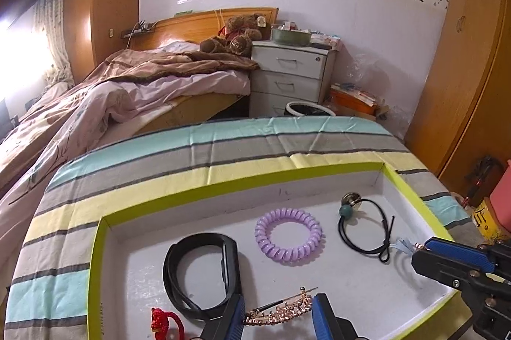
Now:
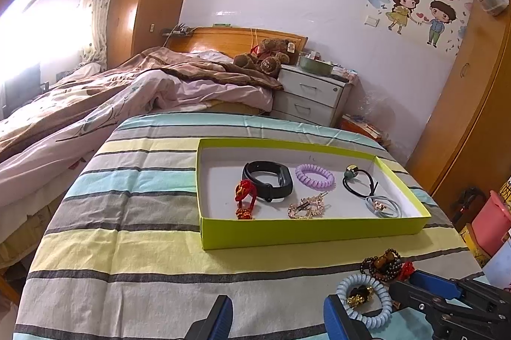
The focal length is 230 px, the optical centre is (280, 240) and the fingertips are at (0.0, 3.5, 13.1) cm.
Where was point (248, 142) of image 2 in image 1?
[178, 197]
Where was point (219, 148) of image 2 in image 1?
[136, 218]
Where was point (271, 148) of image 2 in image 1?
[216, 196]
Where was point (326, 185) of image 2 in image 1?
[307, 251]
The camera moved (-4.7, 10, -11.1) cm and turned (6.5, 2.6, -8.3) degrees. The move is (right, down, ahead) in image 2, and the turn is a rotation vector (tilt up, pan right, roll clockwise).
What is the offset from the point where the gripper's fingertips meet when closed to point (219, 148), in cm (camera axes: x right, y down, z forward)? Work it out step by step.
In image 1: (136, 218)
Lens distortion: too large to triangulate
Depth by eye ≈ 26.5 cm
Right of the camera ≈ -7.6 cm
Down from the camera ≈ -11.7 cm
Offset = (right, down, depth) - fingertips = (-7.6, -11.7, 26.5) - (0.0, 3.5, 13.1) = (-7.6, -15.2, 13.4) cm
Between the fingers? no
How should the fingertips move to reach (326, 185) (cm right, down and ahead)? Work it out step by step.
In image 1: (307, 251)
Lens distortion: small
With the camera's turn undone = (307, 251) rotated by (-6.5, -2.6, 8.3) degrees = (293, 280)
Shift in y = 280 - 185 = 95 px
Pixels from centre = 280 - 240 = 40 px
Depth = (focal length × move down - pixels from centre × move ahead) / shift = (230 × 10 - 40 × (-11.1)) / 95 = (2300 - (-444)) / 95 = 2744 / 95 = 28.9 cm
Right of the camera ≈ 6.0 cm
Down from the camera ≈ -7.3 cm
Offset = (right, down, depth) - fingertips = (6.0, -7.3, 28.9) - (0.0, 3.5, 13.1) = (6.0, -10.8, 15.8) cm
Between the fingers? no
